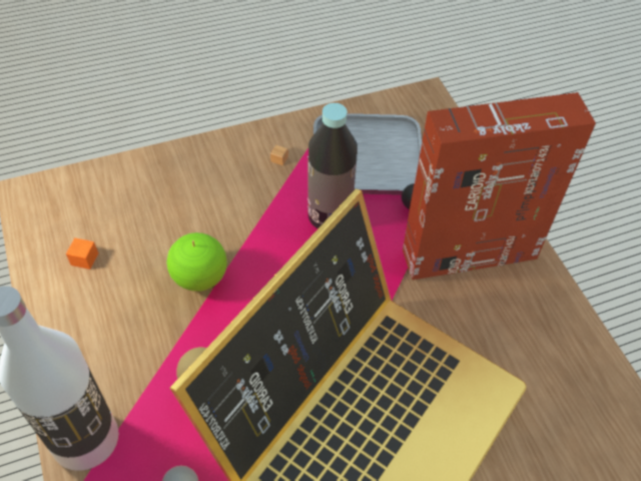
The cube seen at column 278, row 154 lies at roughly 113.6 centimeters from the camera.
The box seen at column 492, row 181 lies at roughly 88.5 centimeters from the camera.
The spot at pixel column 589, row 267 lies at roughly 181.8 centimeters from the camera.
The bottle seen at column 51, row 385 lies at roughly 71.6 centimeters from the camera.
